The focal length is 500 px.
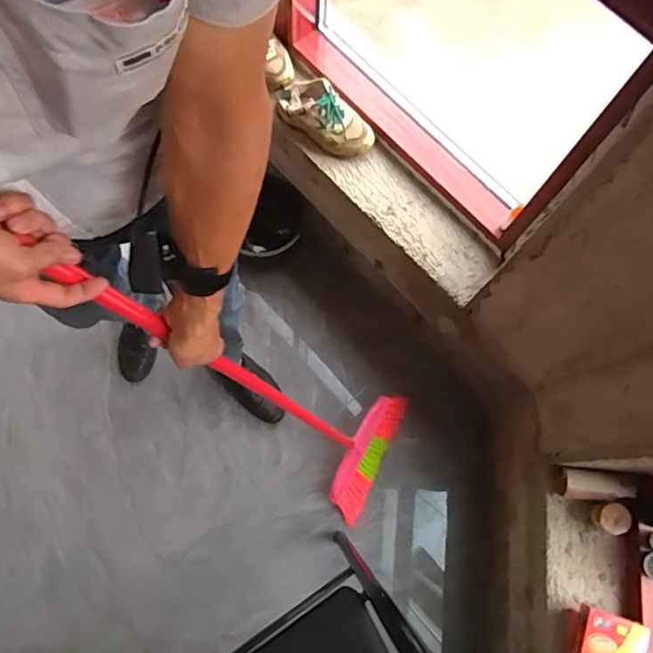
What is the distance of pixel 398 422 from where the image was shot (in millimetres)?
1344

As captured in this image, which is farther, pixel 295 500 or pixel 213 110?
pixel 295 500

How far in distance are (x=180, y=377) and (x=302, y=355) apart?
13.25 inches

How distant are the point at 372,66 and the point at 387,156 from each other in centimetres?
21.6

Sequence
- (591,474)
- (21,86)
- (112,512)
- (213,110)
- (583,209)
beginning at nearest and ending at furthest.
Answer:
1. (21,86)
2. (213,110)
3. (583,209)
4. (591,474)
5. (112,512)

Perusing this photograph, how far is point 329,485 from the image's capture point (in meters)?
1.279

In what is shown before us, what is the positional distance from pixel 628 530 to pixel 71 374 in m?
1.347

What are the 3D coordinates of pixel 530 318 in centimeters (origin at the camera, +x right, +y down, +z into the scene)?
(37.6, -1.4, 92.7)

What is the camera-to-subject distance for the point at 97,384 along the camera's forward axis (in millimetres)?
1341

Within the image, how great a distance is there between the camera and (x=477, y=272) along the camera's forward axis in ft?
3.708

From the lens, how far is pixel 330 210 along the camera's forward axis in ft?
4.194

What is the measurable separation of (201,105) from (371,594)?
2.439 feet

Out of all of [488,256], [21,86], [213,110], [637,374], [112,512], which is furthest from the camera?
[112,512]

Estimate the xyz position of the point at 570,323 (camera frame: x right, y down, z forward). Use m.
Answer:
(0.413, -0.004, 0.853)

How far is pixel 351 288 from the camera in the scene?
4.731ft

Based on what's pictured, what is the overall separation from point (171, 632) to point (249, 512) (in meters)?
0.330

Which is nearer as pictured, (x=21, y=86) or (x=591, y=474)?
(x=21, y=86)

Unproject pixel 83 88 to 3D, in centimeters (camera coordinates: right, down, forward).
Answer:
(-11.7, -11.4, 24.8)

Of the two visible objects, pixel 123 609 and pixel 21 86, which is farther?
pixel 123 609

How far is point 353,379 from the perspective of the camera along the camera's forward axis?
1.391 metres

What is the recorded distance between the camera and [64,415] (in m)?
1.308

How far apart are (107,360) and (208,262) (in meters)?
1.031

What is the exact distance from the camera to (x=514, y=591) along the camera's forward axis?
110.0 cm
